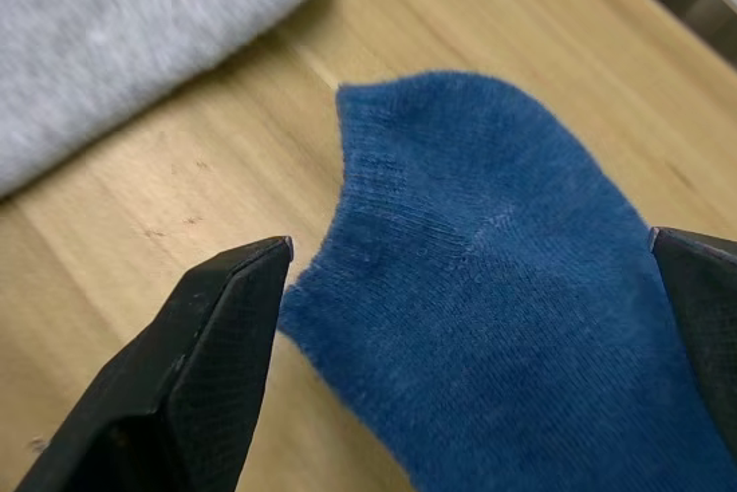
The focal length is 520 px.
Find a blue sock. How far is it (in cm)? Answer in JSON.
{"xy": [480, 306], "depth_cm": 11.3}
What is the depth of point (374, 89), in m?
0.139
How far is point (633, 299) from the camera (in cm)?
11.3
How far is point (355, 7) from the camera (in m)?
0.156
